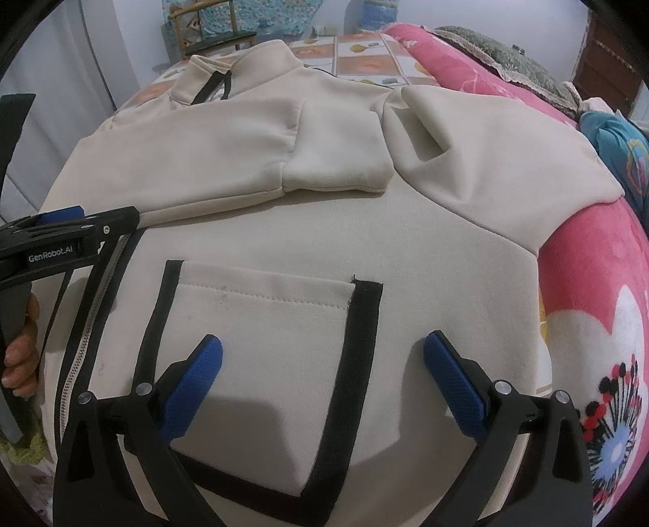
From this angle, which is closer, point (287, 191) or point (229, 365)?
point (229, 365)

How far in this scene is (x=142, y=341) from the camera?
11.0cm

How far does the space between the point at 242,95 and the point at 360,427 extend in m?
0.307

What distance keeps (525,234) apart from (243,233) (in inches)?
6.89

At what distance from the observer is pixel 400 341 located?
0.356 ft

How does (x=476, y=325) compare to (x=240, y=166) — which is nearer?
(x=476, y=325)

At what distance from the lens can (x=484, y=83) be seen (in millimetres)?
220

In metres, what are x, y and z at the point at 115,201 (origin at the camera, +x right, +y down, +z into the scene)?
(-0.183, -0.059, 0.159)

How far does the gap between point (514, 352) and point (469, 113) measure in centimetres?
18.7

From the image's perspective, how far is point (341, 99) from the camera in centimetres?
21.5

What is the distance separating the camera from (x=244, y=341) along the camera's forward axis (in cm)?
11.2

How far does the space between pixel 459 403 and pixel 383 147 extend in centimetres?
15.2

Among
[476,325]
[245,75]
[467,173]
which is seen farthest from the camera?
[245,75]

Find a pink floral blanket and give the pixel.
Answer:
(587, 283)

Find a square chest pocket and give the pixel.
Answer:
[264, 345]

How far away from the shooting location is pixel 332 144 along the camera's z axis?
163mm

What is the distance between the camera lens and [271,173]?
0.455ft

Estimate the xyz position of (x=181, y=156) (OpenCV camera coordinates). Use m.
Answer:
(-0.125, -0.099, 0.180)

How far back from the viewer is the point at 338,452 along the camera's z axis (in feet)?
0.289
